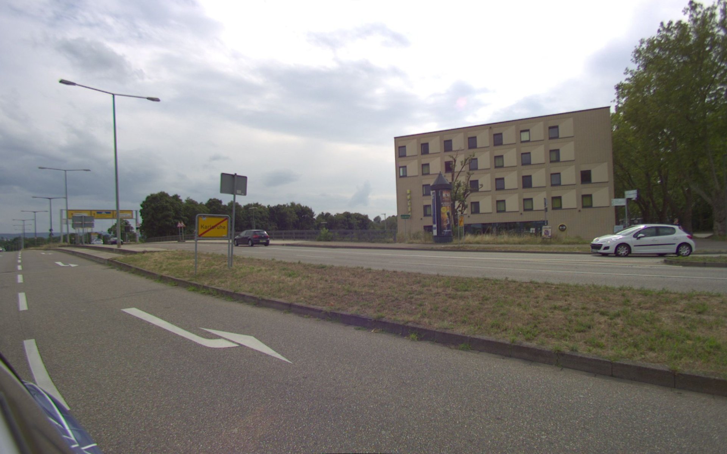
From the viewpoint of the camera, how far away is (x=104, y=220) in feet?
244

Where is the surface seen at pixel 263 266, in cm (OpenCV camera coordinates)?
(-290, 122, 1164)

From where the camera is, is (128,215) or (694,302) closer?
(694,302)

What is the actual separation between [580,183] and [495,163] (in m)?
9.78

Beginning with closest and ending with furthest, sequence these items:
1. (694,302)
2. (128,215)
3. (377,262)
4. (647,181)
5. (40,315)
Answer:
(694,302) < (40,315) < (377,262) < (647,181) < (128,215)

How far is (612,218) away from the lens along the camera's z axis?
42.6 metres

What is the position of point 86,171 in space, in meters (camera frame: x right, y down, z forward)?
(-38.12, -7.38, 52.96)

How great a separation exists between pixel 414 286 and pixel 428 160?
45.4 m

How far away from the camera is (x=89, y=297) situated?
28.8 ft

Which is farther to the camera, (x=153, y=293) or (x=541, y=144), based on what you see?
(x=541, y=144)

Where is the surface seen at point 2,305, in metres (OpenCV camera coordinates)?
(-7.47, 1.64, 7.95)

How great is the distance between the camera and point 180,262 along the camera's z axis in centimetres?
1464

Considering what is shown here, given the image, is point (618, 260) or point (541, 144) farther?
point (541, 144)

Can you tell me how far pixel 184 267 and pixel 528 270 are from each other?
439 inches

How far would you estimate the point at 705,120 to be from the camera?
1289 inches

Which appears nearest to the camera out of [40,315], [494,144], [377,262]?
[40,315]

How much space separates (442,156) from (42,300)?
46920 millimetres

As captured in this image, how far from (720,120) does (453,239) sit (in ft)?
95.8

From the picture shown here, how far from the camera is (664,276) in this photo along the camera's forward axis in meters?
8.99

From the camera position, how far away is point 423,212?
5138 cm

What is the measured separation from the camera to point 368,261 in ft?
48.9

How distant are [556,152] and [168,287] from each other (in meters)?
47.6

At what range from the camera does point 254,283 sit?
9201 millimetres
